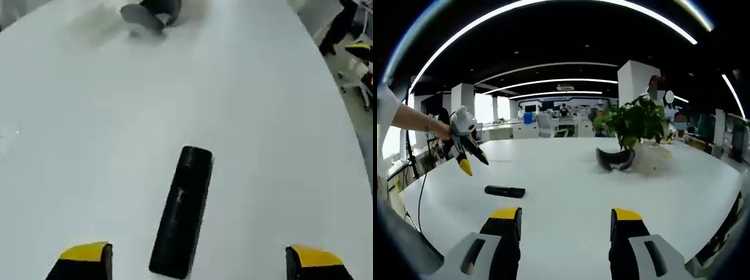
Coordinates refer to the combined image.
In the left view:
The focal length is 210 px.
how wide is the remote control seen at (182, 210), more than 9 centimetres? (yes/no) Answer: no
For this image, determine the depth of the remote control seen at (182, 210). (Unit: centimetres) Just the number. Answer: 21.1
